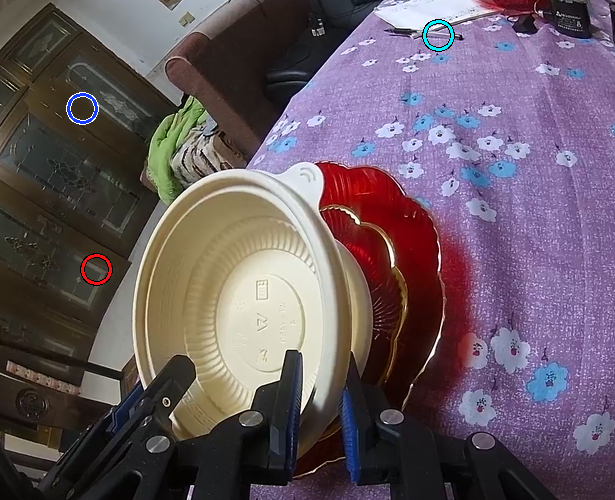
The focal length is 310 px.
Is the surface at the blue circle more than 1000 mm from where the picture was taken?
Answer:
Yes.
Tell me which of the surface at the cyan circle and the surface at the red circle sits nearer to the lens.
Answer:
The surface at the cyan circle.
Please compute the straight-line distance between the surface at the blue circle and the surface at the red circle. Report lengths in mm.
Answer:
1597 mm.
